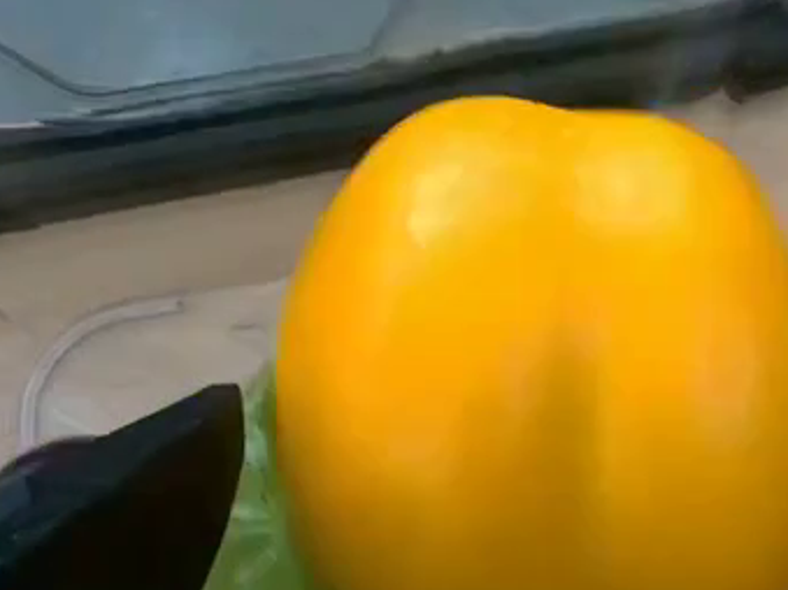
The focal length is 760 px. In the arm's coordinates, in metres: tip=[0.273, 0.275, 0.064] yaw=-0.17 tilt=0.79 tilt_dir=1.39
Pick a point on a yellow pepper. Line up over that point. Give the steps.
Yellow pepper: at (554, 400)
Going straight down, the gripper lands at: (501, 434)
Offset right in the image ≈ 0.003 m
Offset up in the image ≈ -0.005 m (measured parallel to the ground, though from here the point appears above the landing spot)
Image right, in the arm's axes = (cos(yaw), sin(yaw)) = (cos(-0.17), sin(-0.17)) = (0.986, -0.169)
Image up, in the arm's axes = (-sin(yaw), cos(yaw)) = (0.169, 0.986)
Move = offset right × image right + offset up × image up = 0.003 × (0.986, -0.169) + (-0.005) × (0.169, 0.986) = (0.002, -0.005) m
Target = tip + move = (0.273, 0.275) + (0.002, -0.005) = (0.275, 0.270) m
Length of the move = √(0.002² + (-0.005)²) = 0.005 m
Already lined up (within 0.02 m)? 0.005 < 0.02, so yes
